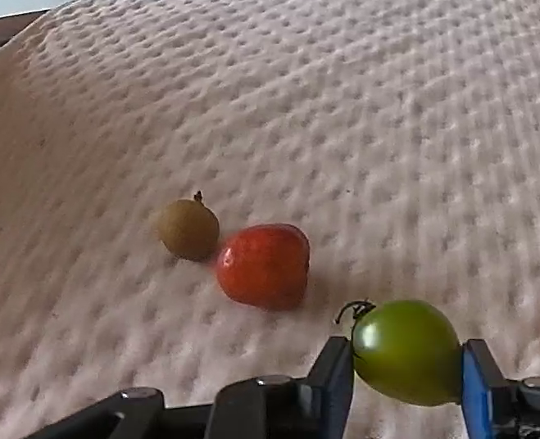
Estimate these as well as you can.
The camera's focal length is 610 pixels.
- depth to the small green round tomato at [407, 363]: 0.14 meters
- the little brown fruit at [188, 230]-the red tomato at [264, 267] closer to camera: the red tomato
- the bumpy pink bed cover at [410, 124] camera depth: 0.32 meters
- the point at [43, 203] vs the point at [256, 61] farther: the point at [256, 61]
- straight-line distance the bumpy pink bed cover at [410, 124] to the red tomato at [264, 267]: 0.14 meters
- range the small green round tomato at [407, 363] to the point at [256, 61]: 0.29 meters
